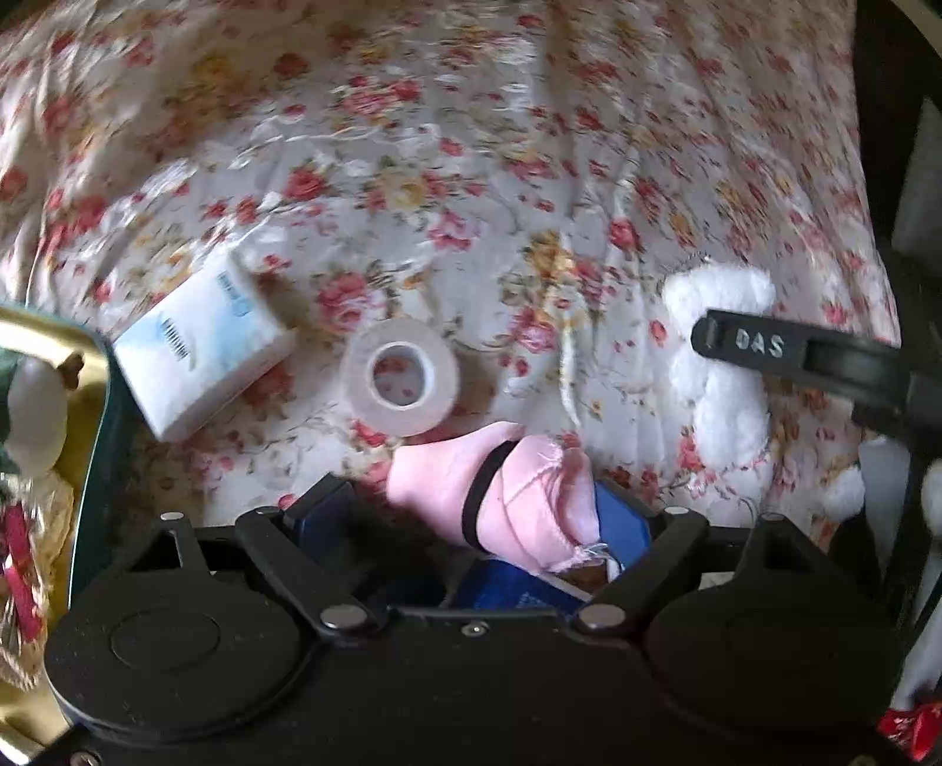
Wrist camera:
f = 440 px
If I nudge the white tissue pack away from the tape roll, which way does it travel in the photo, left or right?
left
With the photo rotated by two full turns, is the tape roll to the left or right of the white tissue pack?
right
